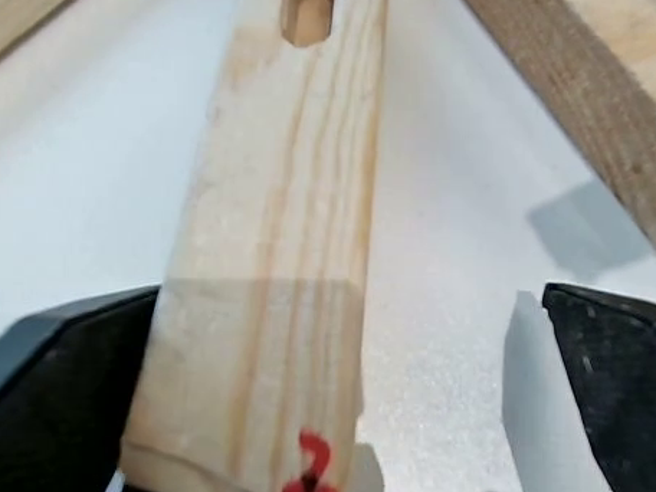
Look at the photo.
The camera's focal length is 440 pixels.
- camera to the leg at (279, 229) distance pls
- Roughly 76 mm
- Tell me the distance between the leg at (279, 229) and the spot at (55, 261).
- Roughly 60 mm
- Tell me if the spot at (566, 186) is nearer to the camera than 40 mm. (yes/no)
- No
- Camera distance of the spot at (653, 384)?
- Roughly 60 mm
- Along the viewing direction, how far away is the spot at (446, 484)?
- Roughly 84 mm
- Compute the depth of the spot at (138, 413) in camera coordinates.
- Roughly 65 mm
